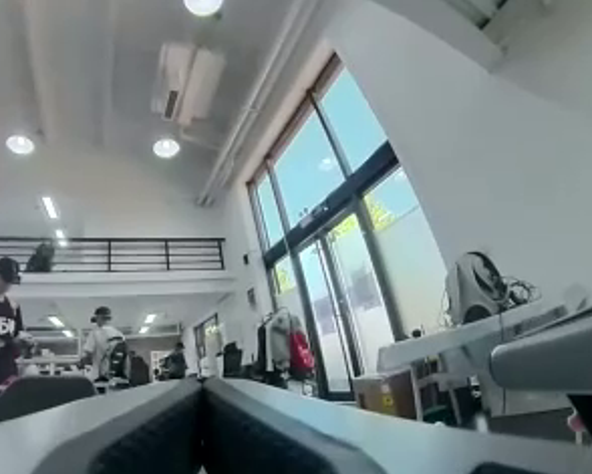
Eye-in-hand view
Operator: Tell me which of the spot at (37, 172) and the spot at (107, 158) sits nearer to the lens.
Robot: spot at (37, 172)
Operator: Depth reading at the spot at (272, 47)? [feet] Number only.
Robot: 14.1
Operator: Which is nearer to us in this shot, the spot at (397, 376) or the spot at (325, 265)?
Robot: spot at (397, 376)
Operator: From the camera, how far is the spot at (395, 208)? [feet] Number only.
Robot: 12.0
